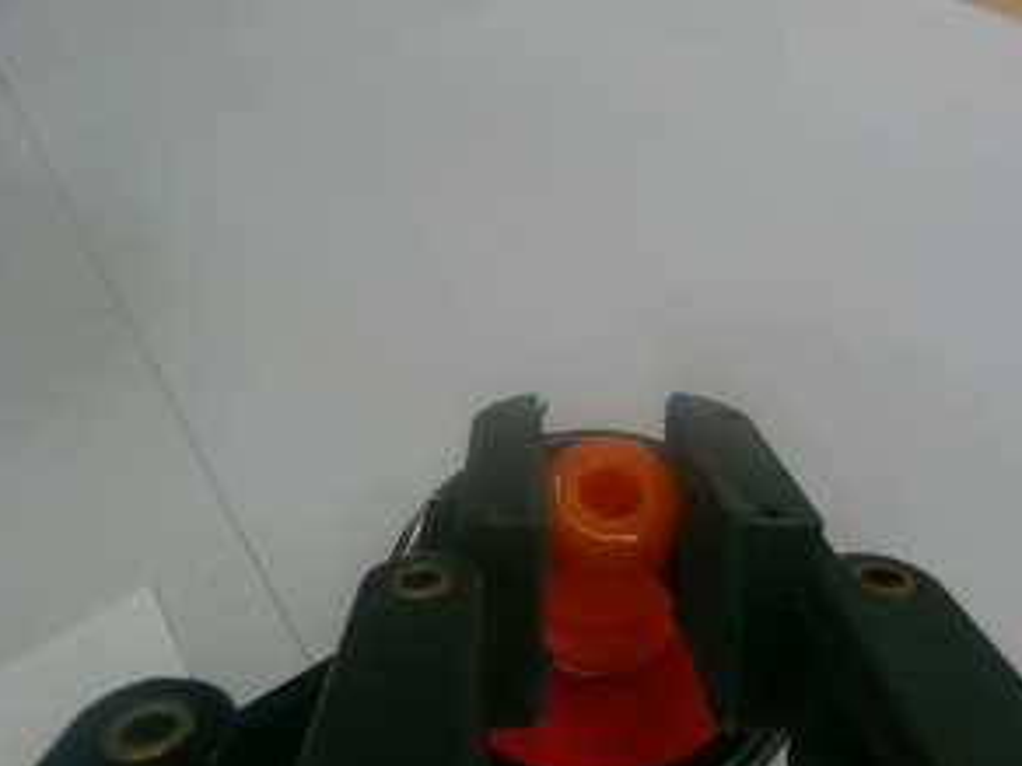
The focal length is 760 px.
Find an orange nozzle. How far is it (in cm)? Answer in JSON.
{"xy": [614, 491], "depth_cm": 9.6}
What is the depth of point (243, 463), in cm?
15.9
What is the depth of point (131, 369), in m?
0.18
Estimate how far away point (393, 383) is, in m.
0.17
